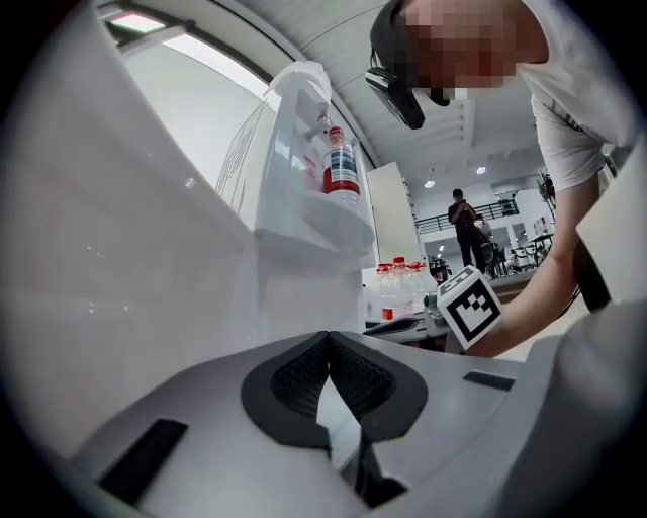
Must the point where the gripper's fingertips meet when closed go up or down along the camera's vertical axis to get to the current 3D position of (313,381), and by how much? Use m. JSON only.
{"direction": "down", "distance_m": 0.025}

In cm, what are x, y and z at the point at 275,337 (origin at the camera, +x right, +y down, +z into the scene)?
(-5.5, 8.6, 15.2)

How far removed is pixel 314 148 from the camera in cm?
26.7

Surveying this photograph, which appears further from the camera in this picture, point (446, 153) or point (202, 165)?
point (446, 153)

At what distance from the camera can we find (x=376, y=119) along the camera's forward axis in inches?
71.78

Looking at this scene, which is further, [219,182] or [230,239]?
[219,182]

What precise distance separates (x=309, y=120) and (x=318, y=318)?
365 mm

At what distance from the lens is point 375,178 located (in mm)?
1716

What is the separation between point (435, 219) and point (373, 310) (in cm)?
698.8

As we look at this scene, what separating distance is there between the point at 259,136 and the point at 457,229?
10.035ft

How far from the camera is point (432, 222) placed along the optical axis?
5976 mm

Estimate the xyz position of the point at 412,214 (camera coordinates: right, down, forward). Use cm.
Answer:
(91.9, -46.3, 144.6)

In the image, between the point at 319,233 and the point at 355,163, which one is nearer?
the point at 319,233

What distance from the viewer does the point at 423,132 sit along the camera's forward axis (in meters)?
1.907

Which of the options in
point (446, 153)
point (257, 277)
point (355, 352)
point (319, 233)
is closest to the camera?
point (355, 352)

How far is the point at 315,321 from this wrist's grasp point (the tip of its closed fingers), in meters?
0.109

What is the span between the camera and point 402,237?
143.3cm

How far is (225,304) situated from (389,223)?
168.8 cm

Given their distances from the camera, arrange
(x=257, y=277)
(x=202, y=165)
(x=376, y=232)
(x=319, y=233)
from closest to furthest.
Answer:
(x=257, y=277)
(x=319, y=233)
(x=202, y=165)
(x=376, y=232)

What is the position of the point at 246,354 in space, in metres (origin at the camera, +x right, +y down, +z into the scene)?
(-0.044, 0.053, 0.071)

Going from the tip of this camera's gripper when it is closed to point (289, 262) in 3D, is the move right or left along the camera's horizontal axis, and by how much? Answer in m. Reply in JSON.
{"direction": "left", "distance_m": 0.048}

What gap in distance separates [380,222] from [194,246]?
1.731 metres

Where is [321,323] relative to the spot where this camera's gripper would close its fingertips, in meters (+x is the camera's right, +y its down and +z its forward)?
(-0.013, 0.044, 0.111)

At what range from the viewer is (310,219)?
0.160m

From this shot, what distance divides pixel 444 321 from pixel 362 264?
18.0 cm

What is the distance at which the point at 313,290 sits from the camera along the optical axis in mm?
212

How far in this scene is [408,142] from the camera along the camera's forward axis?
85.45 inches
